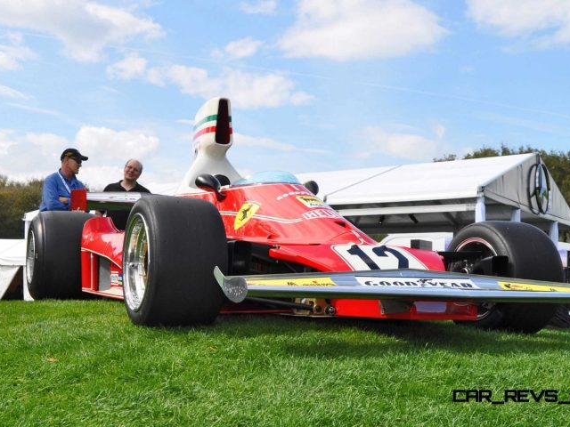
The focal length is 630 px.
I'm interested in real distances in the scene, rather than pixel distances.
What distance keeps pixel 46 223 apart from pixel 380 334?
3948mm

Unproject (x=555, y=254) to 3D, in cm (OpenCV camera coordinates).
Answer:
(208, 32, 479)

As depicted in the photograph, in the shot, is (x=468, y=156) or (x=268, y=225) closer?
(x=268, y=225)

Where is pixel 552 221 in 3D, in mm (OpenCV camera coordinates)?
(6738, 191, 15667)

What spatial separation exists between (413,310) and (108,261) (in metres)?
3.49

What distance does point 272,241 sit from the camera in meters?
4.62

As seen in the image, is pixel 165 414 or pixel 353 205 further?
pixel 353 205

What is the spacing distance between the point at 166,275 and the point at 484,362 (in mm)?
1896

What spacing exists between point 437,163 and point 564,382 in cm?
1229

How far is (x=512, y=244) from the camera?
15.4 ft

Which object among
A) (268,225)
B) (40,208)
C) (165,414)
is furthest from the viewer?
(40,208)

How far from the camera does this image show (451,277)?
374 centimetres

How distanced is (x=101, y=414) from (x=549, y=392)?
196 centimetres

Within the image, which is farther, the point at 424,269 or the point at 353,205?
the point at 353,205

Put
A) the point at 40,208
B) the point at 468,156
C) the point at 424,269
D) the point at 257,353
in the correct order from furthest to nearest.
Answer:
1. the point at 468,156
2. the point at 40,208
3. the point at 424,269
4. the point at 257,353

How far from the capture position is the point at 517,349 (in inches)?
153

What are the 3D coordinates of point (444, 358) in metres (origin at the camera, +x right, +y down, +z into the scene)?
(0.87, 0.79, 3.41)

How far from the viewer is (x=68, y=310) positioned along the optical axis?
5.45 meters

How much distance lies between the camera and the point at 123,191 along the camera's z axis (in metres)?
7.61

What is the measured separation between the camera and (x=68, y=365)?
3.15m

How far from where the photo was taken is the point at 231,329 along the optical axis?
13.4 ft

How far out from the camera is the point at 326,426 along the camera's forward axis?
2.39 m

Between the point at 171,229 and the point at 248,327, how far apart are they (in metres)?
0.85
